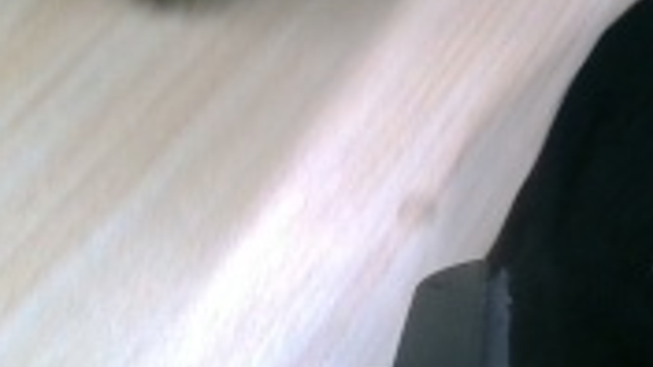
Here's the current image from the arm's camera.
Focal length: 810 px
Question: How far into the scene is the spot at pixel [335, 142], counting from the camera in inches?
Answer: 5.3 inches

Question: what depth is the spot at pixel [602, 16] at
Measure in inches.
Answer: 6.0 inches

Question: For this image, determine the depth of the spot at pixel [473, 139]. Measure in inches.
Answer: 5.3 inches

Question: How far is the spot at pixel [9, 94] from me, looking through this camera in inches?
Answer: 5.4 inches

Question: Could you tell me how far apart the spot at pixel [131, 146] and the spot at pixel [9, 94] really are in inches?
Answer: 0.8 inches

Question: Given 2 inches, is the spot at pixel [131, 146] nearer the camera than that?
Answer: no

